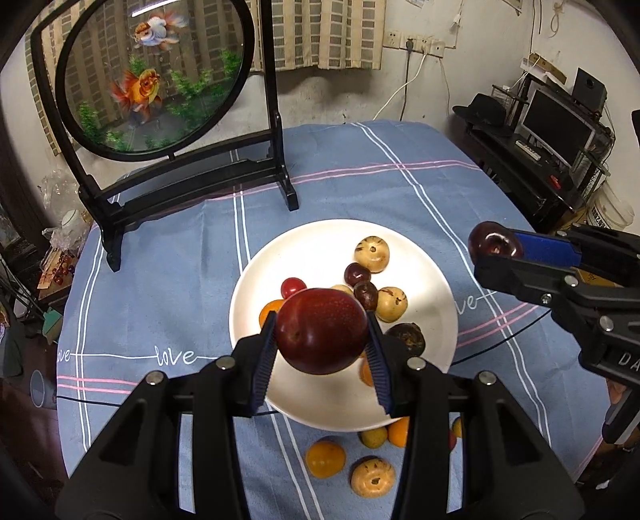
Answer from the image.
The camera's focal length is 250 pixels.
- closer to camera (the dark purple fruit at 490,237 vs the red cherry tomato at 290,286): The dark purple fruit.
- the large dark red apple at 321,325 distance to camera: 4 in.
